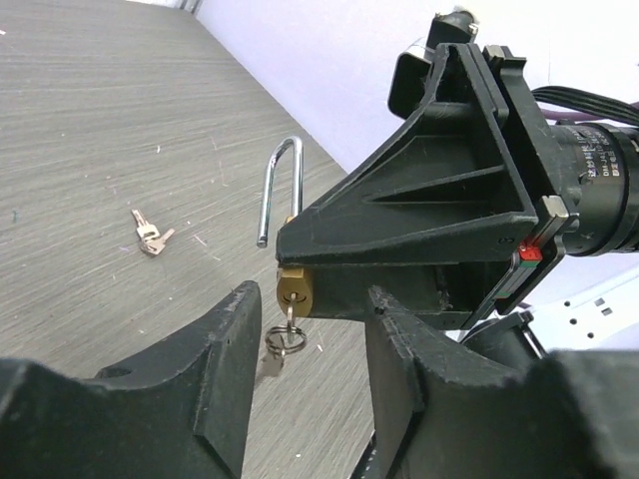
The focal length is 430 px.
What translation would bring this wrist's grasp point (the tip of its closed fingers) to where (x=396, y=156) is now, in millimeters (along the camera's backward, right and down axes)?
(-10, 31, -50)

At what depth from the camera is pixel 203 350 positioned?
0.085 meters

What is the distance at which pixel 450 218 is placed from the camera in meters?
0.145

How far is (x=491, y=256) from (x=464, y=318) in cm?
5.0

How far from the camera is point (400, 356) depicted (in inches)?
3.21

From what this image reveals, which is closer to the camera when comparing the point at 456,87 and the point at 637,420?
the point at 637,420

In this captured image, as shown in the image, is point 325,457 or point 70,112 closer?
point 325,457

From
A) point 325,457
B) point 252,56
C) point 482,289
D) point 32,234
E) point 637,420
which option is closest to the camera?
point 637,420

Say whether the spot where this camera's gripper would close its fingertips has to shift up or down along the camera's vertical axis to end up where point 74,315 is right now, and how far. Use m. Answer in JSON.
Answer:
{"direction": "down", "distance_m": 0.040}

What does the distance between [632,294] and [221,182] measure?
455mm

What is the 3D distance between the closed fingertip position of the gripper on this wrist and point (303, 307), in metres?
0.008

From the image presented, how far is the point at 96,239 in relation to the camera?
1.256 feet

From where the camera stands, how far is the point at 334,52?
28.73 inches

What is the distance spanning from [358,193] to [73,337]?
0.895 ft

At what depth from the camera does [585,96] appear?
0.192 m

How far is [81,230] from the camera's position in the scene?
1.245 feet

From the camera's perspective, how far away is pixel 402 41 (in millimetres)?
674

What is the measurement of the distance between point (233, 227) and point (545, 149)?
0.394 metres

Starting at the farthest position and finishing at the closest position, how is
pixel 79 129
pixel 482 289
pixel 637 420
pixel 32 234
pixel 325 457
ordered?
pixel 79 129, pixel 325 457, pixel 32 234, pixel 482 289, pixel 637 420

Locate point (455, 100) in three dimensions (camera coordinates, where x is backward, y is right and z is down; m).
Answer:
(-0.174, 0.055, -0.056)

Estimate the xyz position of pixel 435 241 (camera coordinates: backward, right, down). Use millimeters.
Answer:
(-134, 36, 1)

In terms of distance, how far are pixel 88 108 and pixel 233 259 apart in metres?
0.240

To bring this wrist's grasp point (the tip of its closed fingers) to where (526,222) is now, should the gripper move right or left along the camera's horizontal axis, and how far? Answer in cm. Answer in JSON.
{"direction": "right", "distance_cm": 6.4}

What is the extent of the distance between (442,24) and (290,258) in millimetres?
164

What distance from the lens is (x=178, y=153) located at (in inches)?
20.75

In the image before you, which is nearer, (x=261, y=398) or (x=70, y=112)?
(x=261, y=398)

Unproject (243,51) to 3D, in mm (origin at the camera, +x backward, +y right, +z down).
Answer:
(-808, -144, -353)
